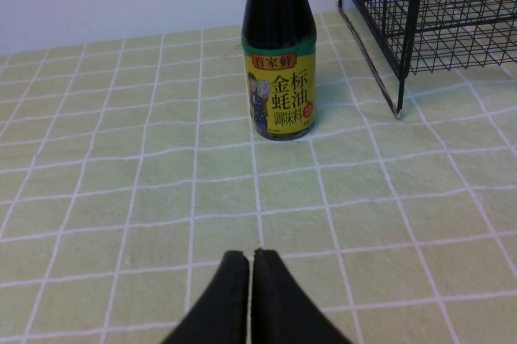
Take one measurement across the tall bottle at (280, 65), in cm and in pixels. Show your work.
Real size ≈ 5.3 cm
Opposite edges: (245, 65), (315, 65)
Size in the image = 315 - 245 = 70 px
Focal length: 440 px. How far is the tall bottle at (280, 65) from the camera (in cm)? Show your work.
Depth = focal length * real size / size in the image = 440 * 5.3 / 70 = 33.3 cm
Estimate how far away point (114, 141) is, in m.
0.396
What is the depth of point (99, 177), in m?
0.363
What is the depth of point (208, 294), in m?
0.090
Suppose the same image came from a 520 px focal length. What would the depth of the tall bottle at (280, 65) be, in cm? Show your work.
Depth = focal length * real size / size in the image = 520 * 5.3 / 70 = 39.4 cm
